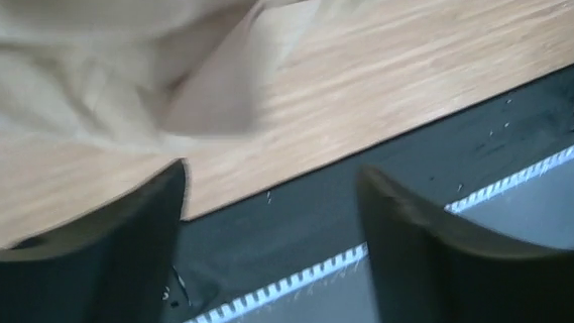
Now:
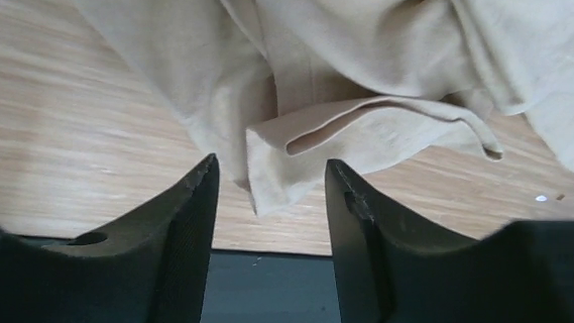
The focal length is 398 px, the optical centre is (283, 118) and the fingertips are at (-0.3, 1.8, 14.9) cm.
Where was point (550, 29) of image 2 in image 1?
out of view
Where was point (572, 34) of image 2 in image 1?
out of view
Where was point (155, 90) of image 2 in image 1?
[37, 133]
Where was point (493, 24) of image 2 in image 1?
out of view
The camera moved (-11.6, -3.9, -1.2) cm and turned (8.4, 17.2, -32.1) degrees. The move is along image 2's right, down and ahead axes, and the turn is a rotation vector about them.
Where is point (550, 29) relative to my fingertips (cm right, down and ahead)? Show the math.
Same point in image 1: out of view, so can't triangulate
Estimated depth ≈ 18.4 cm
Right of the camera ≈ 12.5 cm
Down from the camera ≈ -4.2 cm
From the fingertips = (right, down, depth) - fingertips = (12.5, -4.2, 18.4) - (-0.3, 1.8, 14.9) = (12.8, -6.0, 3.5) cm
Between the fingers? no
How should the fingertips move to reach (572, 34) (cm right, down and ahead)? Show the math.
Same point in image 1: out of view, so can't triangulate
Estimated depth ≈ 19.1 cm
Right of the camera ≈ 14.1 cm
Down from the camera ≈ -4.1 cm
From the fingertips = (right, down, depth) - fingertips = (14.1, -4.1, 19.1) - (-0.3, 1.8, 14.9) = (14.4, -5.9, 4.2) cm
Between the fingers? no
